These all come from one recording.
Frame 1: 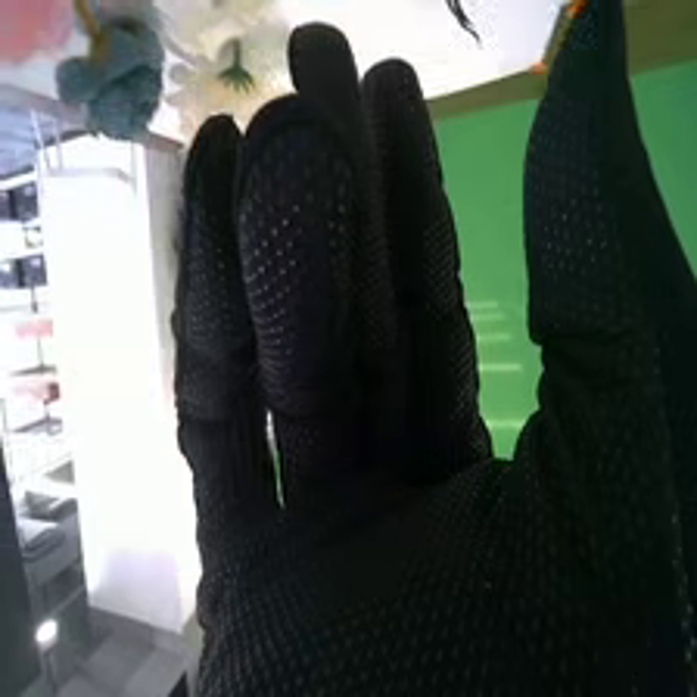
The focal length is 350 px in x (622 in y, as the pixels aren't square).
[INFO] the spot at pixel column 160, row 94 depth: 167 mm
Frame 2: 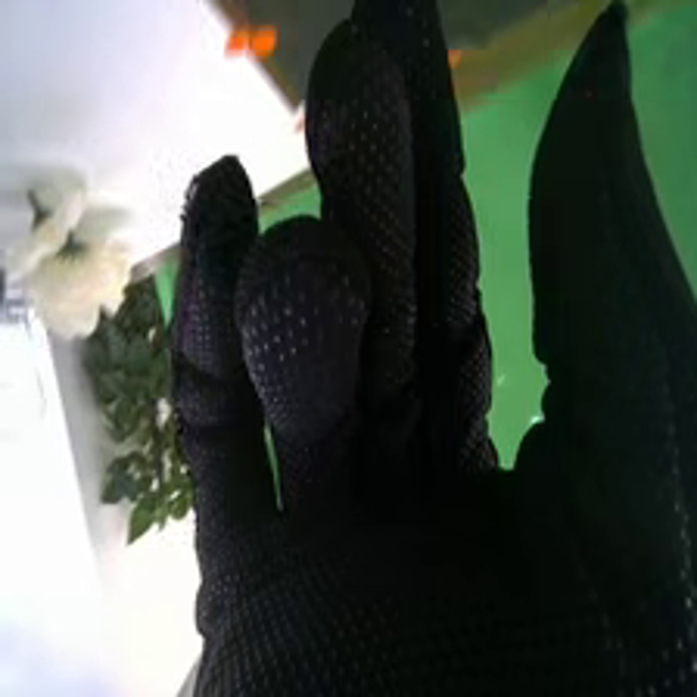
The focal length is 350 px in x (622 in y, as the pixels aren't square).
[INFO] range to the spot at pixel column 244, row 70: 198 mm
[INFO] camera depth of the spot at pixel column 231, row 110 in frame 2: 223 mm
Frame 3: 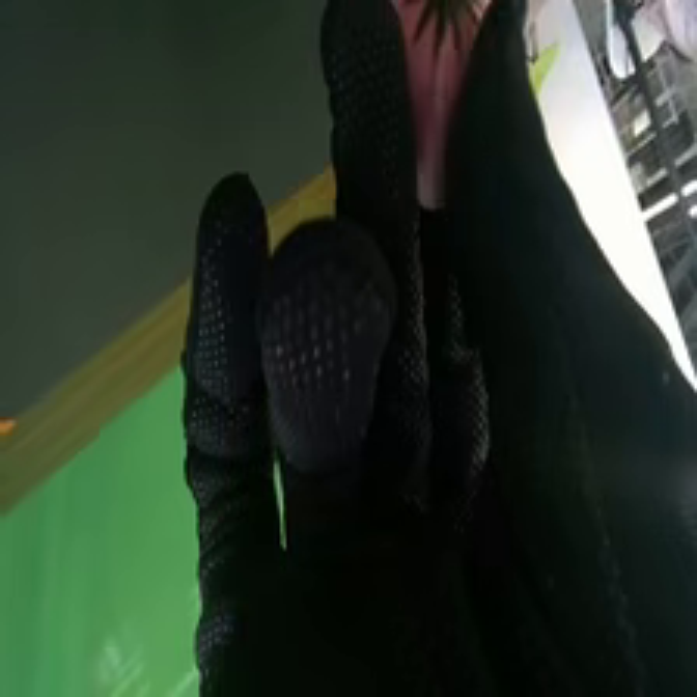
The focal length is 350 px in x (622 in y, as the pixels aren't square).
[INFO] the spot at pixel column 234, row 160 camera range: 205 mm
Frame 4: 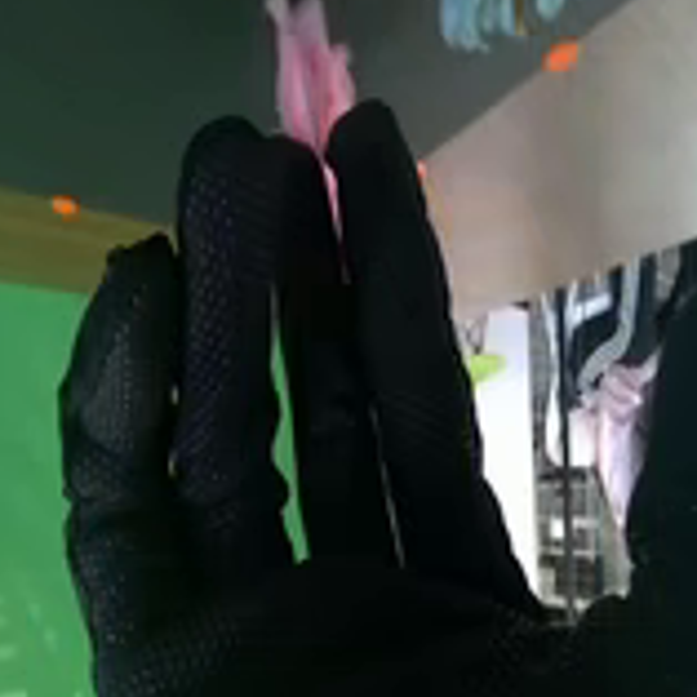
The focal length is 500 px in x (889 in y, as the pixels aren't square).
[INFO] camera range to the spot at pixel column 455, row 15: 137 mm
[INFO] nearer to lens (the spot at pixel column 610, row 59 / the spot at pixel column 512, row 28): the spot at pixel column 512, row 28
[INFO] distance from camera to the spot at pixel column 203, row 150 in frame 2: 244 mm
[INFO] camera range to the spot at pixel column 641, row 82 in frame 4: 215 mm
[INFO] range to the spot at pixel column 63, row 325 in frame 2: 253 mm
